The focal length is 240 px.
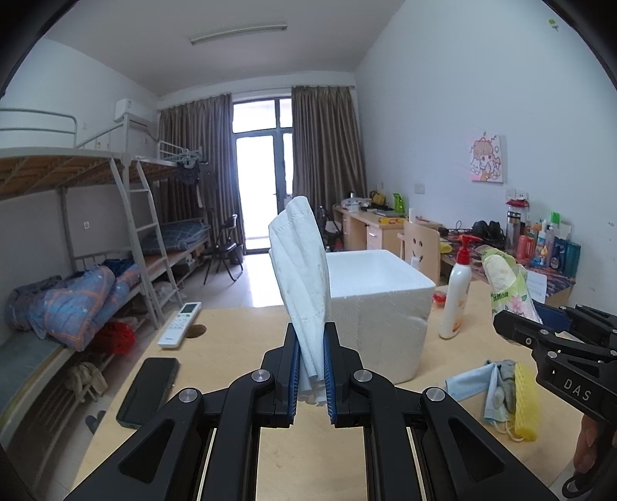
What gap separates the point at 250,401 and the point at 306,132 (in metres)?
3.831

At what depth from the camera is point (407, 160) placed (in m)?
2.136

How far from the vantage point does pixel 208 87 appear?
9.251 ft

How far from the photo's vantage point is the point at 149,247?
250.7 centimetres

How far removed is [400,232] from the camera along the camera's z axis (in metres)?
1.719

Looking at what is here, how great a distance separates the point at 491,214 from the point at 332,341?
157.4cm

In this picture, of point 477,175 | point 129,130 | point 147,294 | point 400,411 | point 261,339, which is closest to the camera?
point 400,411

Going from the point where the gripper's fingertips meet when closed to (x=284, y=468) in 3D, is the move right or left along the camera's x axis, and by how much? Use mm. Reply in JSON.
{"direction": "left", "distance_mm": 28}

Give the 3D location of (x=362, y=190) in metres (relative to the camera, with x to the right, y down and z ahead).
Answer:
(0.828, -1.239, 3.554)

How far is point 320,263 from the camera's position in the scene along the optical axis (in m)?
0.132

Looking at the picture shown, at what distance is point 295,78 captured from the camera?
2.956 m

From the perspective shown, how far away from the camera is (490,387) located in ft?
0.741

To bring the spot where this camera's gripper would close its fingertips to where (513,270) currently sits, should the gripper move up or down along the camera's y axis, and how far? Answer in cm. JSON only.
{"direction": "up", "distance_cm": 3.3}

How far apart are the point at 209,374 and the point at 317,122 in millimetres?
3774

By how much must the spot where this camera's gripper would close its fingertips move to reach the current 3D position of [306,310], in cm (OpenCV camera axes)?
(-0.2, -1.4, -1.4)

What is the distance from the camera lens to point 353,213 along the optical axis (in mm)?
2576

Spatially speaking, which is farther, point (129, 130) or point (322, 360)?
point (129, 130)

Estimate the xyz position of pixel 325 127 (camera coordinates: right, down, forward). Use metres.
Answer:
(0.239, -2.202, 3.232)

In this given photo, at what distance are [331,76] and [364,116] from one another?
98.7 centimetres

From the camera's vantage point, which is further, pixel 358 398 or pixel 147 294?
pixel 147 294

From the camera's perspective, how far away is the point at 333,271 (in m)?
0.405

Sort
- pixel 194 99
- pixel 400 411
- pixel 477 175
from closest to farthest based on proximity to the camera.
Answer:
1. pixel 400 411
2. pixel 477 175
3. pixel 194 99

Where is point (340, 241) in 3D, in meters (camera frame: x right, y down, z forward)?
(0.394, -0.361, 3.094)

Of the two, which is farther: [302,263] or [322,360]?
[302,263]

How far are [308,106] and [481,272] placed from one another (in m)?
3.569

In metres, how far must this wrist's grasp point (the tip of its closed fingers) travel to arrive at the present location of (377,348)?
0.183

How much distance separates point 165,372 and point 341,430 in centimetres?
30.0
